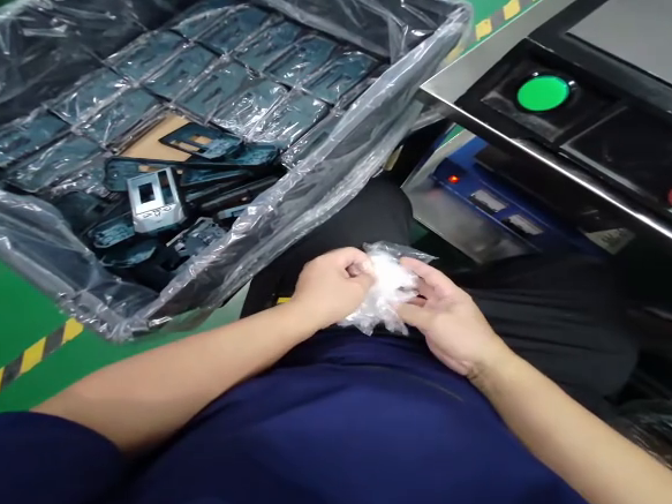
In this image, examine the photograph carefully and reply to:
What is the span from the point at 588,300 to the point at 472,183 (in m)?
0.409

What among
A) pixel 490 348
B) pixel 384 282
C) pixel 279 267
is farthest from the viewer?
pixel 279 267

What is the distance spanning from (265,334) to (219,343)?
39 millimetres

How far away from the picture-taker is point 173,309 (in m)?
0.370

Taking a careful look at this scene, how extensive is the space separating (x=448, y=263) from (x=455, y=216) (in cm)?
23.0

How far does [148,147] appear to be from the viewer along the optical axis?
21.83 inches

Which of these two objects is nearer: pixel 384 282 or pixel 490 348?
pixel 490 348

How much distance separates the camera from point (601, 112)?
0.277m

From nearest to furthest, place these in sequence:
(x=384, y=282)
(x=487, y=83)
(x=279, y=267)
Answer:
(x=487, y=83) < (x=384, y=282) < (x=279, y=267)

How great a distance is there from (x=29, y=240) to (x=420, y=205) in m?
0.755

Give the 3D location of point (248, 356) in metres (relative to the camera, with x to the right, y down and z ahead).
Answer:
(-0.073, 0.111, 0.320)

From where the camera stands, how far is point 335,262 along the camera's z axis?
0.379m

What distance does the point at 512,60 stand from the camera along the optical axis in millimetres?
272

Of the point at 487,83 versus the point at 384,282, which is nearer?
the point at 487,83

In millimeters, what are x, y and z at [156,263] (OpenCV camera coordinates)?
(-243, 20, 487)

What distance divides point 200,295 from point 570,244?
74.1cm

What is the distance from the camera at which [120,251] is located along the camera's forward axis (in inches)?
18.54

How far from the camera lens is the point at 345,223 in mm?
469

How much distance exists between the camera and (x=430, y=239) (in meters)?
1.055

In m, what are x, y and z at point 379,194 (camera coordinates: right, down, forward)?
(0.058, -0.104, 0.483)

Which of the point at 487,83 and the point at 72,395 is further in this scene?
the point at 487,83

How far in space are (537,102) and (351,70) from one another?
360 mm

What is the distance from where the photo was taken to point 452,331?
13.63 inches
